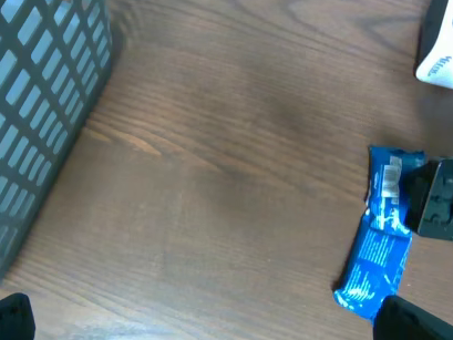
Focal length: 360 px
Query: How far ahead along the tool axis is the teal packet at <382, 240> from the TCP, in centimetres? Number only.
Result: 24.2
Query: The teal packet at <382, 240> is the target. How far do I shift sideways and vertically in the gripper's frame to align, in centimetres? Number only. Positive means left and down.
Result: [-18.9, 14.2]
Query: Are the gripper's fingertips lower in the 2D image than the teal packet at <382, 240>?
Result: yes
